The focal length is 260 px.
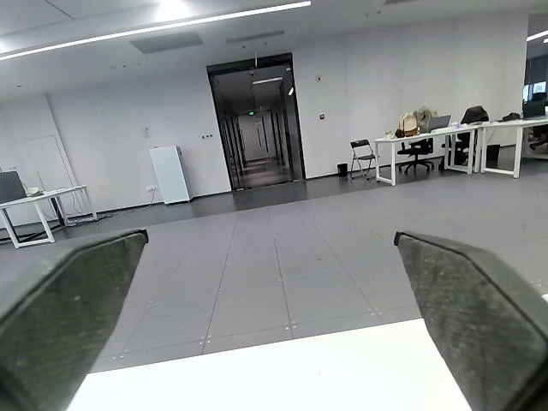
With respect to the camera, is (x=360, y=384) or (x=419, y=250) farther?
(x=360, y=384)

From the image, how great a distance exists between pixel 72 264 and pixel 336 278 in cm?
172.3

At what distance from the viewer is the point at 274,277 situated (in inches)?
71.15

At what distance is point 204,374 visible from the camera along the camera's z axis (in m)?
0.369

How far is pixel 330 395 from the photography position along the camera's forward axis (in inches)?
12.34

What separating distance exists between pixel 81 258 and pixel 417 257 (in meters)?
0.107

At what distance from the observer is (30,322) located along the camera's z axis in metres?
0.063

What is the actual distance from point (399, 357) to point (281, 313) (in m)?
1.135

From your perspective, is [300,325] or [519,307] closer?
[519,307]

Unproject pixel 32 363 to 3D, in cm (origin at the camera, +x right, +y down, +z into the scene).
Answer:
(-6.0, 3.6, 6.3)

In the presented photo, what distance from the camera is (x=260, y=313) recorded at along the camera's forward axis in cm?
145.6

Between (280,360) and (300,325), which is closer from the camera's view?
(280,360)

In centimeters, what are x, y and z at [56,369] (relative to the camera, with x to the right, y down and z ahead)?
(-5.8, 4.0, 6.9)

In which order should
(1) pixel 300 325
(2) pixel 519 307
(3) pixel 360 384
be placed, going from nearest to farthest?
1. (2) pixel 519 307
2. (3) pixel 360 384
3. (1) pixel 300 325

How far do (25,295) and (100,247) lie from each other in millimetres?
22

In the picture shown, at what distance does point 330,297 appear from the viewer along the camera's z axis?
1506 millimetres

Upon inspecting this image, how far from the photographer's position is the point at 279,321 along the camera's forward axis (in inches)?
54.11

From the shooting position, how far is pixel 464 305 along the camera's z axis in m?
0.072

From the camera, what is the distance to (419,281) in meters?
0.091

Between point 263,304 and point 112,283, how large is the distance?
1.534 meters

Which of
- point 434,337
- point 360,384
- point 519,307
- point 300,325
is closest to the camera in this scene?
point 519,307

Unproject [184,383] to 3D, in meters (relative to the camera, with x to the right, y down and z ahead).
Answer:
(-0.121, 0.225, 0.360)
